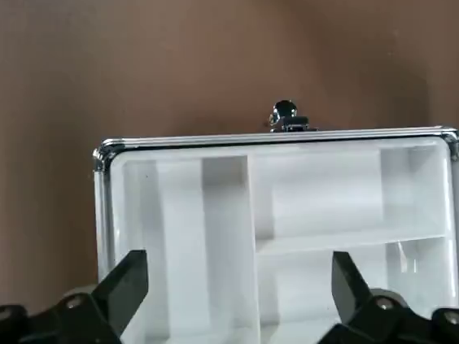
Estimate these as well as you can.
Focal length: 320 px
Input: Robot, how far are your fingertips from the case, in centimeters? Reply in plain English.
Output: The straight-line distance between the gripper tips and the case is 8.2 centimeters.
